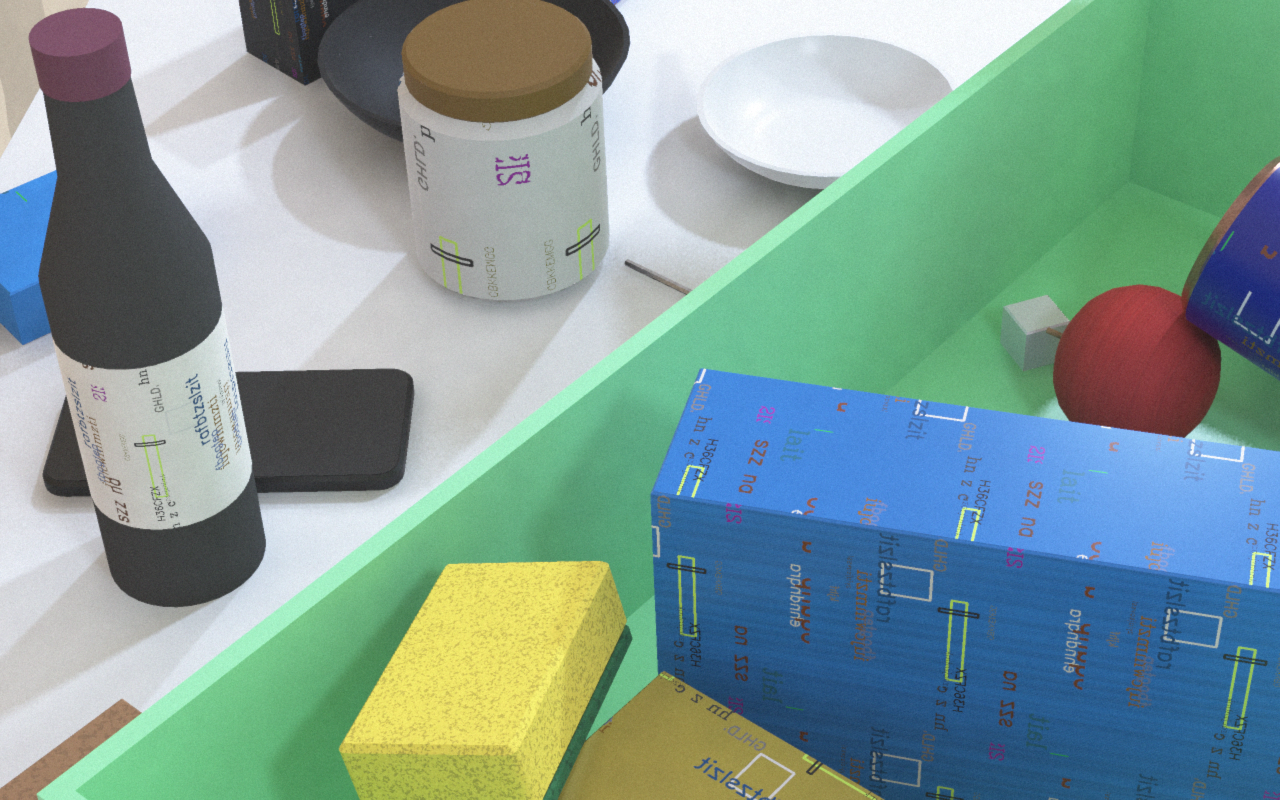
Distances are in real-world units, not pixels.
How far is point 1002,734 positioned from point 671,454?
0.132 metres

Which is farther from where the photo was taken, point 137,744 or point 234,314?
point 234,314

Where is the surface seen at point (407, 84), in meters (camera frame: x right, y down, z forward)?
(-0.096, -0.131, 0.980)

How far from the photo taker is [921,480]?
693 mm

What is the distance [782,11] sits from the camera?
120.2cm

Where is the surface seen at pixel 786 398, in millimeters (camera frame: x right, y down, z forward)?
(45, 0, 723)

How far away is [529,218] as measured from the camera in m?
0.990

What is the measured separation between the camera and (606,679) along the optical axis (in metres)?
0.713

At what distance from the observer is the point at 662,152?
3.637ft

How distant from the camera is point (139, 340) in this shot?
2.646ft

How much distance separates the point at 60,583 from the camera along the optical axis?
89.9 centimetres

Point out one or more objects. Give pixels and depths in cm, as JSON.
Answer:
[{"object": "bottle", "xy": [140, 334], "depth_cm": 80.5}, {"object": "bowl", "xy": [816, 102], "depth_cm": 112.9}]

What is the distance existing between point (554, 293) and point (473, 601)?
12.83 inches

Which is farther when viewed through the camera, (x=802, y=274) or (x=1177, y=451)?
(x=802, y=274)

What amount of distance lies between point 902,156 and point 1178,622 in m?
0.278

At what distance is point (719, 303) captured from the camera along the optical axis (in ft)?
2.729

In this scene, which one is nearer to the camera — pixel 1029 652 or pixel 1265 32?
pixel 1029 652

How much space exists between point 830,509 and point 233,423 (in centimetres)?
26.8
